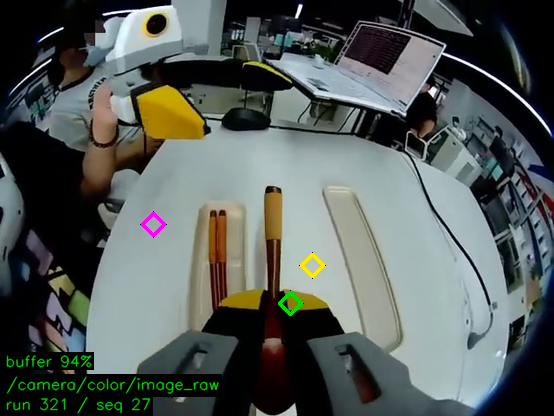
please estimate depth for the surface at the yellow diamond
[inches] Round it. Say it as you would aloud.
Seven inches

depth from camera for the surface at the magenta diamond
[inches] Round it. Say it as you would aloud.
Seven inches

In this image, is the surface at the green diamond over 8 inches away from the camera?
No

